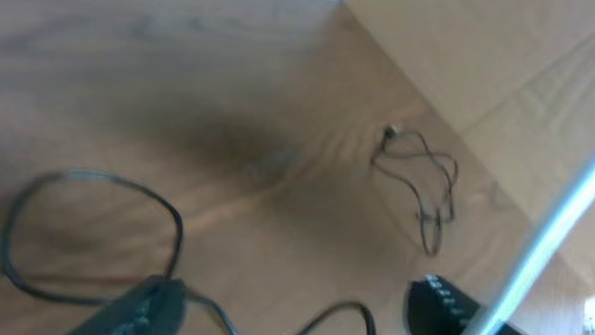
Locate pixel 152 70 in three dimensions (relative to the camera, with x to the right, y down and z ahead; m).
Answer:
(-0.164, -0.109, 0.425)

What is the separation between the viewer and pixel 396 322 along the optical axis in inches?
16.55

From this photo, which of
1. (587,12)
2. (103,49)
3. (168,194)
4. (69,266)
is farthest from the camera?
(587,12)

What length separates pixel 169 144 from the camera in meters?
0.383

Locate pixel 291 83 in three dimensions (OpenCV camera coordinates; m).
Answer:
(-0.010, -0.126, 0.569)

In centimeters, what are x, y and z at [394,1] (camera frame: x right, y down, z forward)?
(20.8, -35.5, 80.6)

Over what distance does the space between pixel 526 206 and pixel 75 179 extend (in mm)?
806

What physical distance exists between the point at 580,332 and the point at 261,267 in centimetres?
60.7

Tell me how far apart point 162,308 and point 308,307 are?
298 mm

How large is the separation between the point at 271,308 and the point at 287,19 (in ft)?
1.691

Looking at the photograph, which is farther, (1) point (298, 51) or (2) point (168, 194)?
(1) point (298, 51)

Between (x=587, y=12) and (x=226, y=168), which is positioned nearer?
(x=226, y=168)

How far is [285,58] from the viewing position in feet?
1.965

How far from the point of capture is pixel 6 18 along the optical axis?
35.7 cm

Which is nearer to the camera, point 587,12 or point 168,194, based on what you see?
point 168,194

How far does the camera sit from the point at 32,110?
0.322 metres

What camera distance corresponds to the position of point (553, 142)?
2.345 feet

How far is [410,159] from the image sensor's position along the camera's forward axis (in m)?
0.642

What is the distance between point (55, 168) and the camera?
306 mm

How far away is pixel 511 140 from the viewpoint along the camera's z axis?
75.5cm

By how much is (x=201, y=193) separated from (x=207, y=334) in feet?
0.430

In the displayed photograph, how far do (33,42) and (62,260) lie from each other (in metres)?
0.222

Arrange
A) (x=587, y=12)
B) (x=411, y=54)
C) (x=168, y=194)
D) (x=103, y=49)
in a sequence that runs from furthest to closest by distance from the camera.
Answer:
(x=411, y=54)
(x=587, y=12)
(x=103, y=49)
(x=168, y=194)
